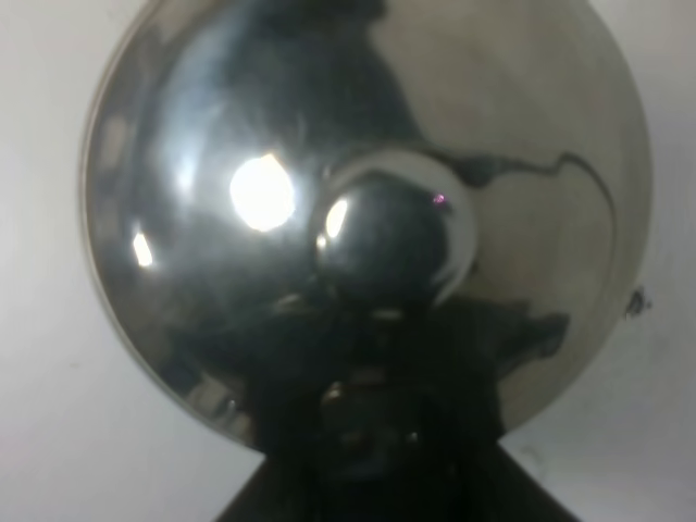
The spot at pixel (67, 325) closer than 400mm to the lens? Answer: Yes.
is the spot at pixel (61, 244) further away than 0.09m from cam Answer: Yes.
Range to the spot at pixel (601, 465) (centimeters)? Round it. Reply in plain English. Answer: The estimated depth of the spot at pixel (601, 465) from the camera is 20cm.
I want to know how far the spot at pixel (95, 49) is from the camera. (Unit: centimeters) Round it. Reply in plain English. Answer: The distance from the camera to the spot at pixel (95, 49) is 19cm.
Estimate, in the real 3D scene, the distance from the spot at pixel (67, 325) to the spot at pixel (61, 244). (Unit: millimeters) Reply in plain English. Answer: distance from the spot at pixel (67, 325) to the spot at pixel (61, 244) is roughly 25mm
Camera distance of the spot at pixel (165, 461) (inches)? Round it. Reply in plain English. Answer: From the lens, the spot at pixel (165, 461) is about 8in away.
